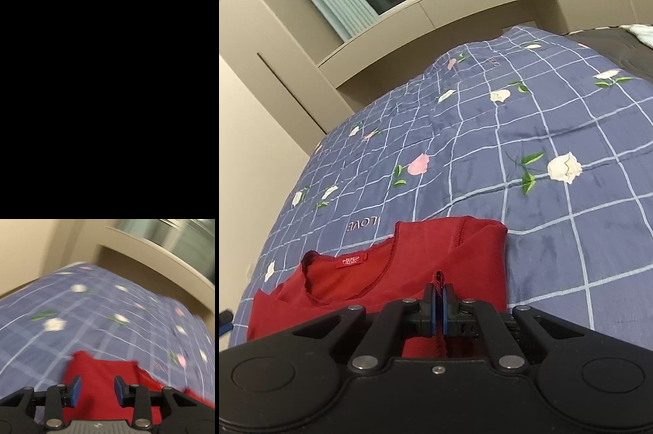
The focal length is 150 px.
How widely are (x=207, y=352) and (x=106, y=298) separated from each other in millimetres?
544

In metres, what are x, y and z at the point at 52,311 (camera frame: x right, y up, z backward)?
(-0.144, 0.042, -0.374)

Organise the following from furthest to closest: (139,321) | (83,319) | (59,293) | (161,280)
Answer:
(161,280) > (139,321) > (59,293) > (83,319)

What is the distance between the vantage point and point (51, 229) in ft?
4.167

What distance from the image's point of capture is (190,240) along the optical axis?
162.3 cm

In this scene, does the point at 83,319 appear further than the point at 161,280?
No

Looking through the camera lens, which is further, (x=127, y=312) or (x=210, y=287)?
(x=210, y=287)

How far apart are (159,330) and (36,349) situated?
1.505ft

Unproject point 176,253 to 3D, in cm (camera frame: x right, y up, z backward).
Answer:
(96.2, 103.6, -176.3)

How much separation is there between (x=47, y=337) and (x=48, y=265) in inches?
58.19

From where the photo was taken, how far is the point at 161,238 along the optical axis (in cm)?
167.9

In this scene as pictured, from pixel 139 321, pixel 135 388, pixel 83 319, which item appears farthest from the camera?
pixel 139 321

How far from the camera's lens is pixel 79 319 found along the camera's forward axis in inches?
15.56

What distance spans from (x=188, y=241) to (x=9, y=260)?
7.049 ft

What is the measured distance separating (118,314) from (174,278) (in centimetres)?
109.0

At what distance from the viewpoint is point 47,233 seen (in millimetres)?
1270

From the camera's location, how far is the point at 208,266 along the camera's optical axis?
172.9cm

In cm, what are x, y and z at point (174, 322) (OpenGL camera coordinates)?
(34.1, 2.7, -72.0)

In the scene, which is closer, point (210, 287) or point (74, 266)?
point (74, 266)

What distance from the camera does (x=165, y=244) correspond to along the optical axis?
5.590 feet

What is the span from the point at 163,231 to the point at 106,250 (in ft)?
2.853

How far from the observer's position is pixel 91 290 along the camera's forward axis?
56.8 cm

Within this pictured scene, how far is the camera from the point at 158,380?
0.343m
